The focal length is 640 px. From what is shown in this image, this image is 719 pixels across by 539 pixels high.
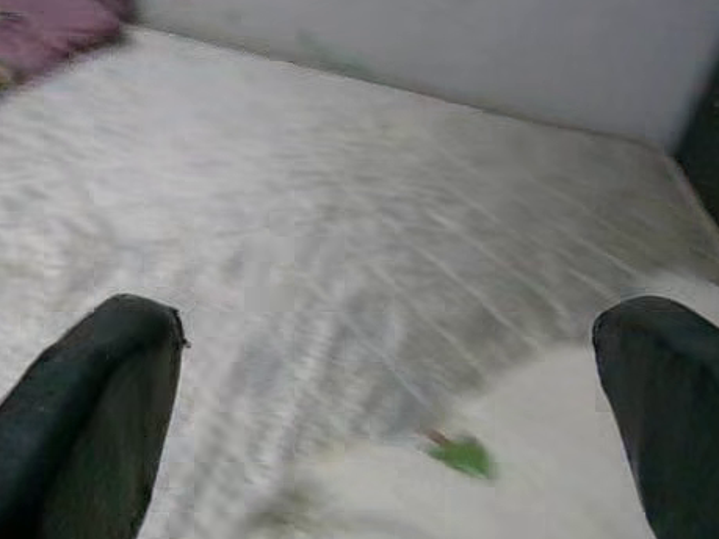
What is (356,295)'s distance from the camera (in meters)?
0.77

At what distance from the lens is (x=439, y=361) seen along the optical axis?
0.70 metres

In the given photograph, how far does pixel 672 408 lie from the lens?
83mm

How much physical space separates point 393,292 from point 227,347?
229 millimetres

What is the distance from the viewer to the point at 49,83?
112.5 cm

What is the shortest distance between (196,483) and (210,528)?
43mm

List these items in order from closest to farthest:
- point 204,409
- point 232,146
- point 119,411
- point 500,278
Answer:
point 119,411
point 204,409
point 500,278
point 232,146

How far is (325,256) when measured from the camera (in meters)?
0.82

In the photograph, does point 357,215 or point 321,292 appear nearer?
point 321,292

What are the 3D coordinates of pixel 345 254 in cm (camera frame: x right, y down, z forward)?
(-1.9, -1.9, 83.5)

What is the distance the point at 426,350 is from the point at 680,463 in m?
0.63

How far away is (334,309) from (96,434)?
0.67m

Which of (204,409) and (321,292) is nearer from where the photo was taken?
(204,409)

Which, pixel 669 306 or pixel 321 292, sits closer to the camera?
pixel 669 306

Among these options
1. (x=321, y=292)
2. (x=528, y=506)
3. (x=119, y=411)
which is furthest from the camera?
(x=321, y=292)

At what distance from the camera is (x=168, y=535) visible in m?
0.47

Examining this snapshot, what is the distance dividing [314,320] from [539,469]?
35.9 cm

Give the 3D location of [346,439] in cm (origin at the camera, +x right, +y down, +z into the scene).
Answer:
(-1.2, 15.5, 58.2)

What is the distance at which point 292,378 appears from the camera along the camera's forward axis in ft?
2.08

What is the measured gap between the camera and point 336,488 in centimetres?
41.6

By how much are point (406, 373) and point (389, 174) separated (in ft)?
1.52

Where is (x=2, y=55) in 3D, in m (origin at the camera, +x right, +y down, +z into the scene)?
(-0.622, -0.372, 1.106)

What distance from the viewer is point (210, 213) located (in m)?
0.86
